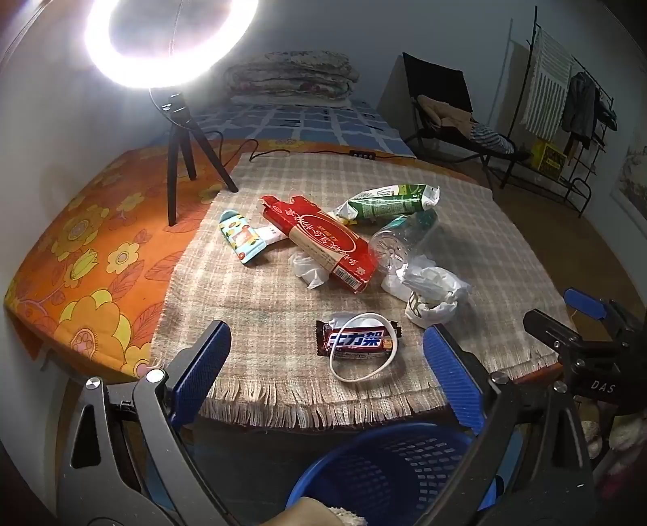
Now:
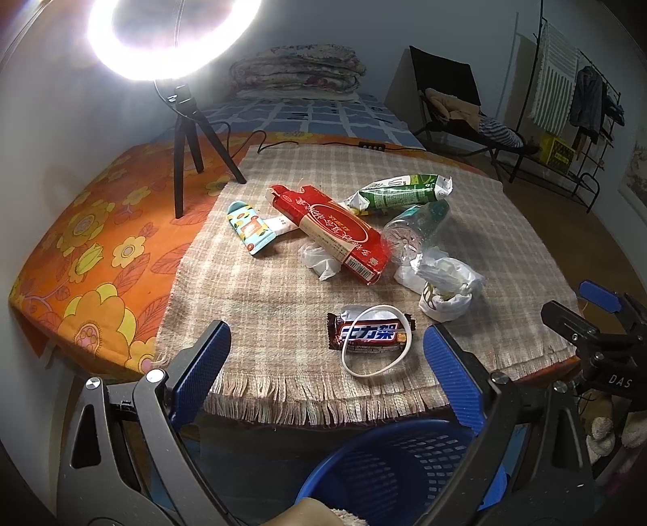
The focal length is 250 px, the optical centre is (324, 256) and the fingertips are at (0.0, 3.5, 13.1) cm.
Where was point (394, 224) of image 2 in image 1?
[381, 234]
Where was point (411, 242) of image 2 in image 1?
[398, 252]
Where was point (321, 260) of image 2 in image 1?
[310, 269]
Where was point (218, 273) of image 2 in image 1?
[210, 281]
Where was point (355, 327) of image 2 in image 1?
[343, 334]
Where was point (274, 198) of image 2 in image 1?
[265, 209]
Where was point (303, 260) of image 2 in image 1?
[293, 269]
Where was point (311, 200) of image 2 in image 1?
[301, 210]
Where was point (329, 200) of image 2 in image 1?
[318, 210]
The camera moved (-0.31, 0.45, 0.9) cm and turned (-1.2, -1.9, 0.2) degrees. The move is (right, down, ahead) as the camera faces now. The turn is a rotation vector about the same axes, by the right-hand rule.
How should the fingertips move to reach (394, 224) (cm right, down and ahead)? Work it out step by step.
Same point in image 1: (381, 234)
Lens distortion: small
With the camera's turn undone = (381, 234) rotated by (1.2, 1.9, -0.2) degrees = (390, 228)
Shift in x = 390 - 394 = -4 px, too small to triangulate
Depth ≈ 25.6 cm
Right of the camera ≈ 7.5 cm
Down from the camera ≈ -3.4 cm
From the fingertips = (right, down, depth) - fingertips = (7.5, -3.4, 25.6) - (0.0, 3.5, 13.1) = (7.5, -6.9, 12.5) cm
Between the fingers? no
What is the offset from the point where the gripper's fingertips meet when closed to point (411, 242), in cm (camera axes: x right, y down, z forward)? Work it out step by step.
Same point in image 1: (398, 252)
Lens distortion: small
With the camera's turn undone = (398, 252) rotated by (1.2, 1.9, -0.2) degrees = (407, 246)
Shift in x = 407 - 411 = -4 px, too small to triangulate
Depth ≈ 24.9 cm
Right of the camera ≈ 9.1 cm
Down from the camera ≈ -1.5 cm
From the fingertips = (right, down, depth) - fingertips = (9.1, -1.5, 24.9) - (0.0, 3.5, 13.1) = (9.1, -5.0, 11.8) cm
Between the fingers? no
